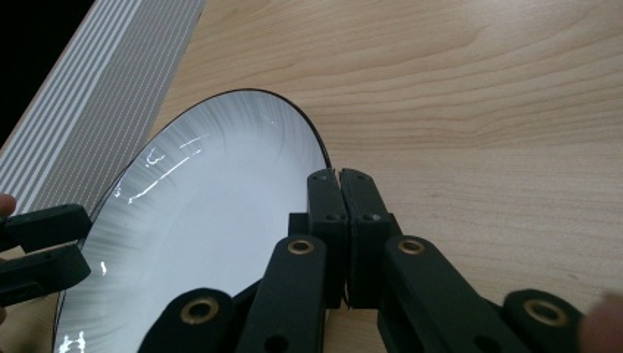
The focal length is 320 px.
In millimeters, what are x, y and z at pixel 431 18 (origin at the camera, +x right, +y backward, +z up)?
(81, -215, 107)

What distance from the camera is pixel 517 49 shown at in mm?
179

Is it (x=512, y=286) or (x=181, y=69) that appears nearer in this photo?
(x=512, y=286)

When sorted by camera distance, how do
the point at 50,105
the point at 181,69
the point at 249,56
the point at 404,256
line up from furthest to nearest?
1. the point at 50,105
2. the point at 181,69
3. the point at 249,56
4. the point at 404,256

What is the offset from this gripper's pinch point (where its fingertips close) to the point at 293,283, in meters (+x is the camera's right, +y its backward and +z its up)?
(-0.012, 0.052, -0.014)

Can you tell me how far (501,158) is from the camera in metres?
0.158

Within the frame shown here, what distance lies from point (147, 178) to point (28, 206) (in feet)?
0.759

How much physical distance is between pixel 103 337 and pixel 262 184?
125mm

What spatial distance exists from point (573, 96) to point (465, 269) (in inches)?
3.99

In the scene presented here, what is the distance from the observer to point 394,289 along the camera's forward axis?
0.222 feet

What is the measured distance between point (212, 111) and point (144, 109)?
172 millimetres

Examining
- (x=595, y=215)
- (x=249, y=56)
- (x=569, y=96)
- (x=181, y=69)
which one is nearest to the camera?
(x=595, y=215)

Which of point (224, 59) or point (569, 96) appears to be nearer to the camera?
point (569, 96)

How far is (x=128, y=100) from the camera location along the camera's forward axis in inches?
13.65

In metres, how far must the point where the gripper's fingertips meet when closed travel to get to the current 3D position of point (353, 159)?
0.085

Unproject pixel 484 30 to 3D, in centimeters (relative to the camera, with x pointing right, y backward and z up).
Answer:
(10.6, -19.3, 8.9)

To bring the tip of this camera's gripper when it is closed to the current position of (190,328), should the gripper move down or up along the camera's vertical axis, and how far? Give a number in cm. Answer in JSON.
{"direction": "down", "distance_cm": 1.8}

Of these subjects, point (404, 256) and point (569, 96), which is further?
point (569, 96)

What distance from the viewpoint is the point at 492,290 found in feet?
0.447

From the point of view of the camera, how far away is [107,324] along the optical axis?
184mm

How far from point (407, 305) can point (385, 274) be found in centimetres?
1.3

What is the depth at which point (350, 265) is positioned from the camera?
0.260 feet

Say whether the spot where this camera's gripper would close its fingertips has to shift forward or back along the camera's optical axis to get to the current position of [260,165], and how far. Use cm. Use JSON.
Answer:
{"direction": "forward", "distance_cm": 7.1}

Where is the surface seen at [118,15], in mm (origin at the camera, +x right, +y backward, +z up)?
(-290, -477, 242)

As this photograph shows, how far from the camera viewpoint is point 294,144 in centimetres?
16.4

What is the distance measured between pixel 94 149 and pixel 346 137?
281 mm

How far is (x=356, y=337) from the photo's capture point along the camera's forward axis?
149 millimetres
